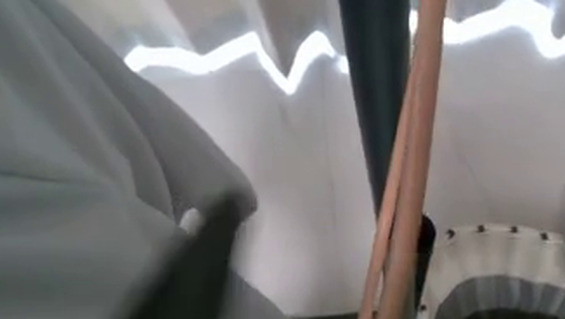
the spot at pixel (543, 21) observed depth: 1.2 meters
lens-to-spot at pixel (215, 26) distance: 1.2 meters
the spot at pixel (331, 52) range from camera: 1.3 meters
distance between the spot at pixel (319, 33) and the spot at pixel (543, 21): 0.5 meters
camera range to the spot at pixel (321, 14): 1.2 meters
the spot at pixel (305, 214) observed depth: 1.1 meters
